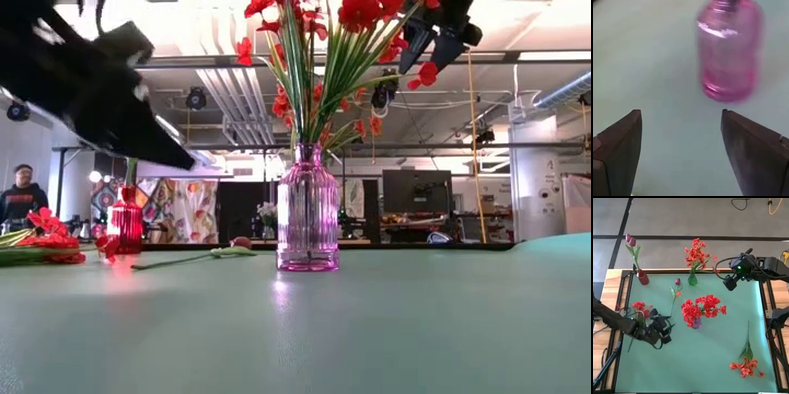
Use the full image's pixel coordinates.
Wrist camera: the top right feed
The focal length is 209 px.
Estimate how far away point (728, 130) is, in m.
0.10
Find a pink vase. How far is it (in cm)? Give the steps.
Position in the image: (729, 48)
Endpoints: (697, 33), (761, 33)
Size in the image = 761 - 697 = 64 px
Actual size ~ 5.7 cm
Depth = focal length * actual size / size in the image = 209 * 5.7 / 64 = 18.6 cm
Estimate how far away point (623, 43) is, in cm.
35.7
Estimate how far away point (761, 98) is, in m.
0.23
